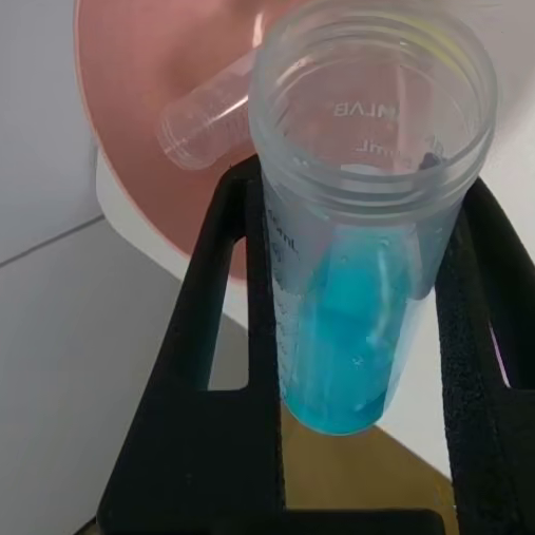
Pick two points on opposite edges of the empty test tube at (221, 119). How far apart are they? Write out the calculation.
Real size ≈ 3.3 cm
Opposite edges: (199, 85), (239, 146)
Apparent size = √((239 − 199)² + (146 − 85)²) = 73 px
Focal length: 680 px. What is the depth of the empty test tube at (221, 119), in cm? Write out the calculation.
Distance from the camera = focal length × real size / apparent size = 680 × 3.3 / 73 = 30.7 cm
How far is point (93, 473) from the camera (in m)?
0.649
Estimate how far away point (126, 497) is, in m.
0.068
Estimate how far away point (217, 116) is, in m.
0.291
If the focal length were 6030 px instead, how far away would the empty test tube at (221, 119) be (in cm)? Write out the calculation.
Distance from the camera = focal length × real size / apparent size = 6030 × 3.3 / 73 = 272.6 cm
